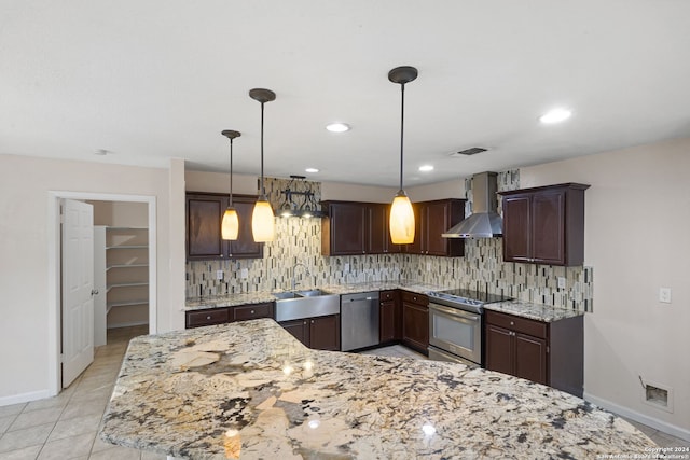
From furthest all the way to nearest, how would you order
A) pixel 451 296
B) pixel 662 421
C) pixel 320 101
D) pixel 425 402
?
pixel 451 296 > pixel 662 421 > pixel 320 101 > pixel 425 402

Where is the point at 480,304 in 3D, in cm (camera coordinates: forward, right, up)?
(371, 149, -82)

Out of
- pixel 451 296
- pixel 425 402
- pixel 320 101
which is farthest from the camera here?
pixel 451 296

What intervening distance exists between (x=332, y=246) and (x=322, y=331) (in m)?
1.16

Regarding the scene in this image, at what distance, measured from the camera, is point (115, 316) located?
5.89 metres

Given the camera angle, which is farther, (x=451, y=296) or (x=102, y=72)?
(x=451, y=296)

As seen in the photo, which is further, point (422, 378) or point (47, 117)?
point (47, 117)

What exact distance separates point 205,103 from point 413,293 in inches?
145

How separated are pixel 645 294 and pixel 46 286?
18.6 feet

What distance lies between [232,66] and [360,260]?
13.3 ft

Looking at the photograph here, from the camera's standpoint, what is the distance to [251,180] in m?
4.45

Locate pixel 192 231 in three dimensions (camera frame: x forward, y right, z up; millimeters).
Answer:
(3844, -1737, -12)

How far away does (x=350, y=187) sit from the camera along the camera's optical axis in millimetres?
5262

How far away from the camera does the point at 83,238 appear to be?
13.5ft

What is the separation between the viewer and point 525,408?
1395 millimetres

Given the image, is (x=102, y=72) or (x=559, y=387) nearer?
(x=102, y=72)

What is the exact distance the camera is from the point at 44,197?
341 cm

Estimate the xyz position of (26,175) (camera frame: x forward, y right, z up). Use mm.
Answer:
(3350, -3161, 546)

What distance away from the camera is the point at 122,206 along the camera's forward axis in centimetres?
566

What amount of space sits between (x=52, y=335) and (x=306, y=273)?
2853 mm

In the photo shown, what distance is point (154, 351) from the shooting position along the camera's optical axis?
2.11m

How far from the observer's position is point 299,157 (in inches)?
134

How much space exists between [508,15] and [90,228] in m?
5.01
